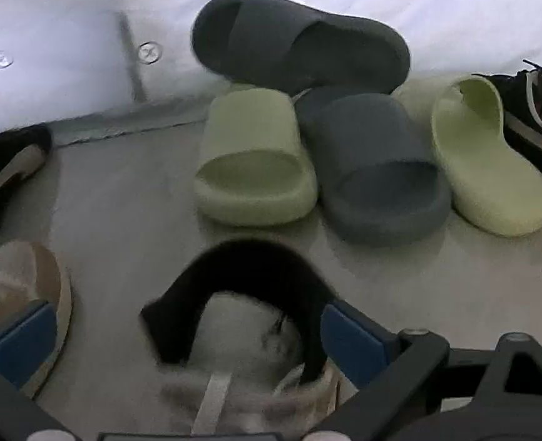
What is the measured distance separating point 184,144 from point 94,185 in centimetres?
11.6

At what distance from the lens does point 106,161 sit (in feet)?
1.695

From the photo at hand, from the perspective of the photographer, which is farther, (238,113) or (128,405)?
(238,113)

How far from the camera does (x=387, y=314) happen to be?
0.322m

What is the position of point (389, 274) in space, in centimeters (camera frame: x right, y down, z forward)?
(9.2, 4.1, 35.2)

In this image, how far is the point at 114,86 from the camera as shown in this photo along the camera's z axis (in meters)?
0.553

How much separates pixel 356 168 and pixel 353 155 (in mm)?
14

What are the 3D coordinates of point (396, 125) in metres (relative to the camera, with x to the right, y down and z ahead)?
(0.112, -0.081, 0.394)

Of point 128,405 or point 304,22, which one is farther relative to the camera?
point 304,22

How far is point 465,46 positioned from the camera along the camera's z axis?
0.573m

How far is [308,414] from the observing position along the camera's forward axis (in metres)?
0.182

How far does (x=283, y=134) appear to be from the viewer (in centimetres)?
41.0

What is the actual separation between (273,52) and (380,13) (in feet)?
0.531

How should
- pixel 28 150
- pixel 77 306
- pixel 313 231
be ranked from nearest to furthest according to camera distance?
1. pixel 77 306
2. pixel 313 231
3. pixel 28 150

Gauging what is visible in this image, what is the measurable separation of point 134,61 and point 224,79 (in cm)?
11.9

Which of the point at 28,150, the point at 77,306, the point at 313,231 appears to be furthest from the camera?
the point at 28,150

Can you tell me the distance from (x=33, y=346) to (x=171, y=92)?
514mm

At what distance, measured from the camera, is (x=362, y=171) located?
38.1cm

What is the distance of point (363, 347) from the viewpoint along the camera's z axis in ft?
0.372

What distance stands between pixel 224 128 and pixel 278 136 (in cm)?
5.1

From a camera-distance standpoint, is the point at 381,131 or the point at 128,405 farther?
the point at 381,131

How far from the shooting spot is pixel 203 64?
22.33 inches

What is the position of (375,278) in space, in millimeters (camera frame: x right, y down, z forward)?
(81, 44, 350)
